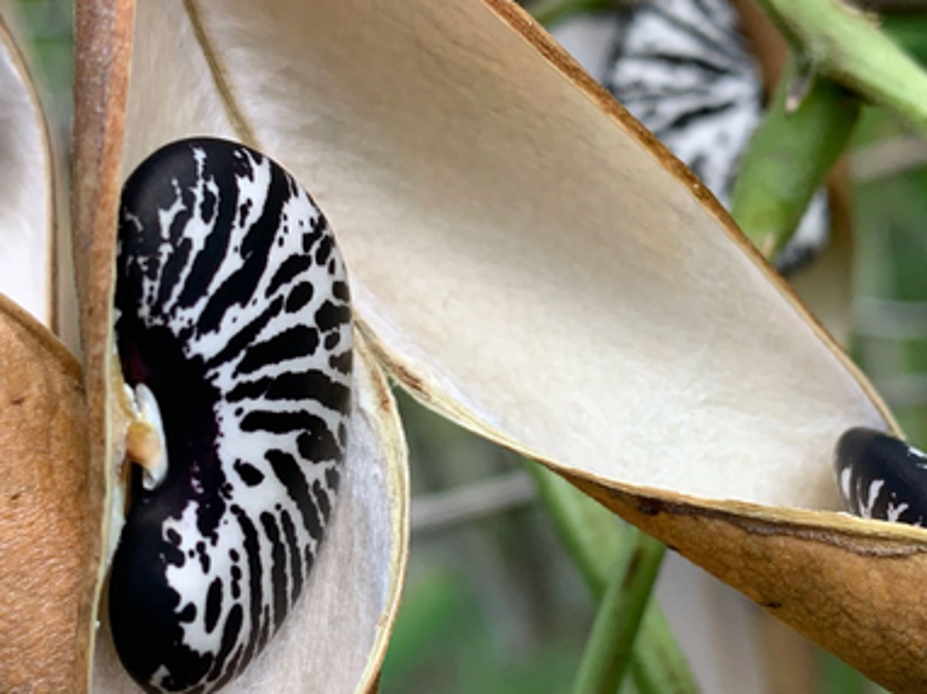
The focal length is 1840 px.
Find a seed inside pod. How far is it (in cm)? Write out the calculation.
Pixel: (222, 411)
Endpoints: (207, 692), (236, 144)
Size in the image = sqrt((236 - 207)^2 + (692 - 144)^2) = 549 px
Real size: about 2.0 cm
Distance from the camera = focal length * real size / size in the image = 1840 * 2.0 / 549 = 6.7 cm
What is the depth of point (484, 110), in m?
0.073
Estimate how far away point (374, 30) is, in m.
0.072
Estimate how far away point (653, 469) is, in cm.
7.4
